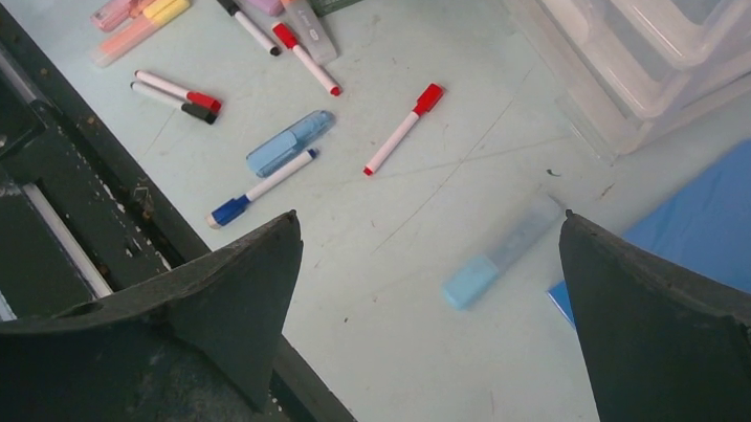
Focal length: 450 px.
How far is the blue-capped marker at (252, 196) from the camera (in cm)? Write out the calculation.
True span ~ 11.3 cm
Edge pixels: (209, 225), (317, 153)
Span in the image = sqrt((317 - 209)**2 + (225 - 153)**2) = 130 px
Depth = focal length * true span / span in the image = 450 * 11.3 / 130 = 39.1 cm
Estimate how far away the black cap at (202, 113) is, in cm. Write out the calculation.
True span ~ 3.5 cm
Edge pixels: (182, 104), (214, 119)
Span in the image = sqrt((214 - 182)**2 + (119 - 104)**2) = 35 px
Depth = focal length * true span / span in the image = 450 * 3.5 / 35 = 45.0 cm
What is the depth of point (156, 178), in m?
0.42
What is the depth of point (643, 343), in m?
0.09
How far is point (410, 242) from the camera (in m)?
0.38
